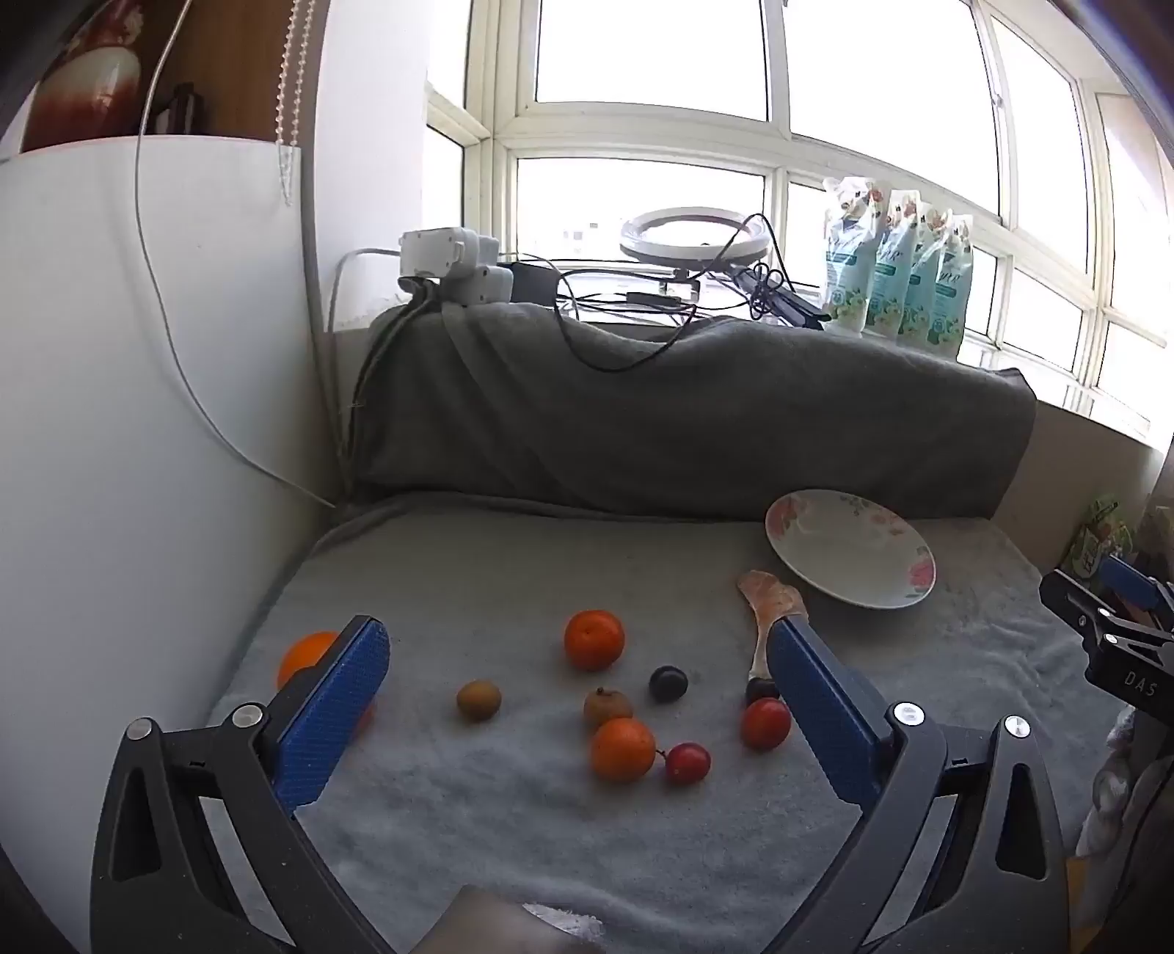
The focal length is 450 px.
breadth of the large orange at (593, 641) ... 40 millimetres.
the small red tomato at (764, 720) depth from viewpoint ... 222 millimetres.
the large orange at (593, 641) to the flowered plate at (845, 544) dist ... 282 millimetres.
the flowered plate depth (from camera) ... 389 millimetres.
